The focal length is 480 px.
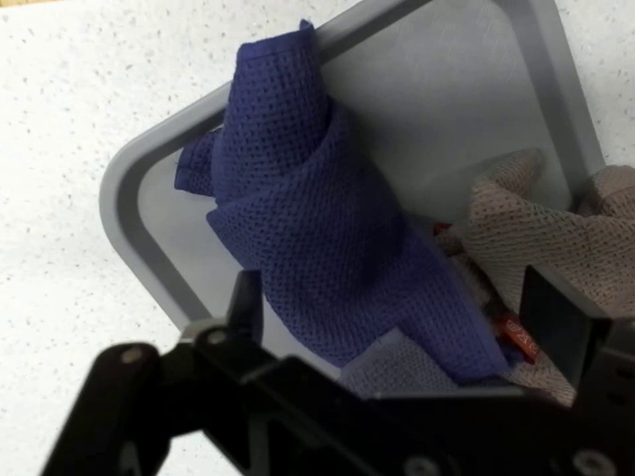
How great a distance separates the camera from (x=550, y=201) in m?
0.339

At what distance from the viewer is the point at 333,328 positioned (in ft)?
0.932

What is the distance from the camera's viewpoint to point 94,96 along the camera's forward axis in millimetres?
293

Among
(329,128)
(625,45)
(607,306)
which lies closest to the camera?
(329,128)

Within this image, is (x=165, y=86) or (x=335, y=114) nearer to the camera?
(x=335, y=114)

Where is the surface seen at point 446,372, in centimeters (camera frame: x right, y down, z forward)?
(7.2, 7.5, 27.2)

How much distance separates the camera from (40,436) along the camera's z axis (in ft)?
1.304

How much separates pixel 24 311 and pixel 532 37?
0.388m

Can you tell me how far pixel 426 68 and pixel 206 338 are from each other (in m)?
0.244

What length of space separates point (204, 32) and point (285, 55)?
8.9 centimetres

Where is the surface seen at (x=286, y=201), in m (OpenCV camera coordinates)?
(-0.016, -0.018, 0.244)

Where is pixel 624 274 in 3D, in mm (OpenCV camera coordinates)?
(169, 20, 271)

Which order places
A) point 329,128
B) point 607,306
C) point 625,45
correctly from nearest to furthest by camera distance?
point 329,128 < point 607,306 < point 625,45

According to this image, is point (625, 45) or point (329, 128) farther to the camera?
point (625, 45)

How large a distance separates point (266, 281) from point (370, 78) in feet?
0.459

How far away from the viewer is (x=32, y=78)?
28.6 centimetres

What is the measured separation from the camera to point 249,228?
9.99 inches

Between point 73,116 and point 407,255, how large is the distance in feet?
0.738

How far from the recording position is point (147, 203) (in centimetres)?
32.0

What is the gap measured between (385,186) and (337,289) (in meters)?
0.078

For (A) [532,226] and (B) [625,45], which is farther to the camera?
(B) [625,45]

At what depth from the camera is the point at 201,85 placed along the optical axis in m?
0.295

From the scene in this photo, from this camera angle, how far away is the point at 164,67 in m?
0.289
